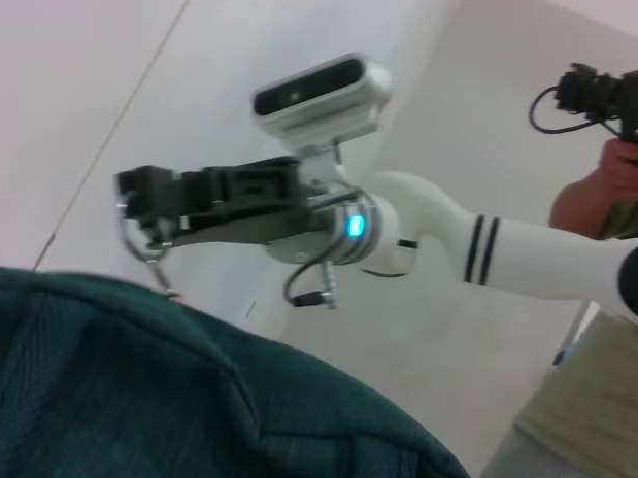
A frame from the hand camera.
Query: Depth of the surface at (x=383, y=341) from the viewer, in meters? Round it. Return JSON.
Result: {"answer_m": 1.56}
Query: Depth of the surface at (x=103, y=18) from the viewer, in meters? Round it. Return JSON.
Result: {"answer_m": 0.56}
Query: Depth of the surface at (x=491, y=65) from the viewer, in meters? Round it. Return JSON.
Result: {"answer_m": 1.62}
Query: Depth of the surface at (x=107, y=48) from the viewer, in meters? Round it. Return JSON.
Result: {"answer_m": 0.58}
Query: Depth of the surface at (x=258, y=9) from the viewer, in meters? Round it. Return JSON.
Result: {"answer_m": 0.78}
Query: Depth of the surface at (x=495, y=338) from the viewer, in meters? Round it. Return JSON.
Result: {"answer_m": 1.57}
